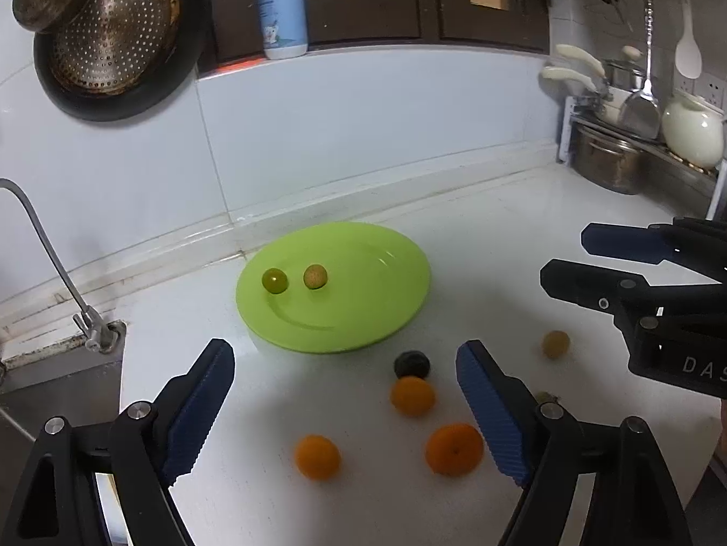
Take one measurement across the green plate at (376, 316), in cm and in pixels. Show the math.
Actual size ≈ 21.7 cm
Opposite edges: (237, 308), (430, 267)
Size in the image = √((430 - 237)² + (308 - 267)²) = 197 px
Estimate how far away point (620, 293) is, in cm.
9.4
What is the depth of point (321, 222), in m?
0.49
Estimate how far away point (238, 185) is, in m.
0.42
